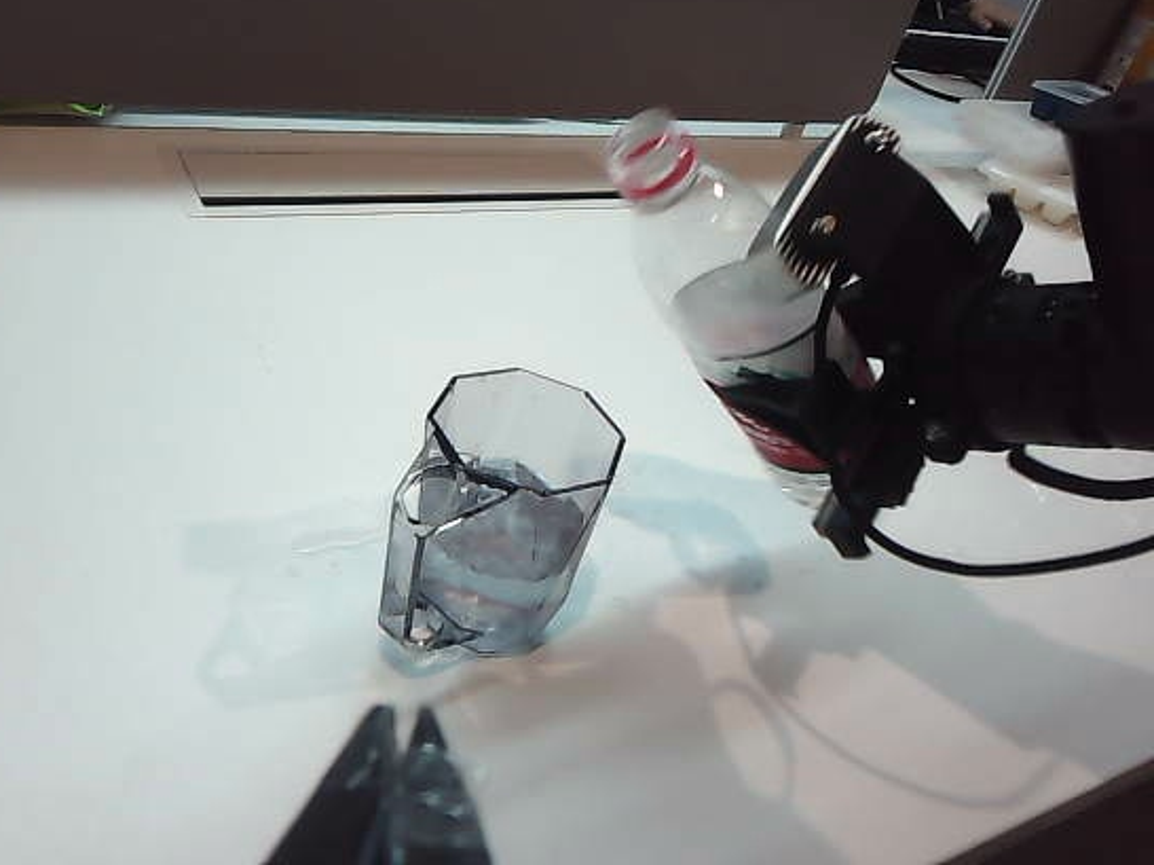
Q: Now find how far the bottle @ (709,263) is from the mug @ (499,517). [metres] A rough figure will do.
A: 0.12 m
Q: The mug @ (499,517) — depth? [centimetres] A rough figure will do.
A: 35 cm
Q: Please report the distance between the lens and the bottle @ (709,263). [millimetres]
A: 361 mm
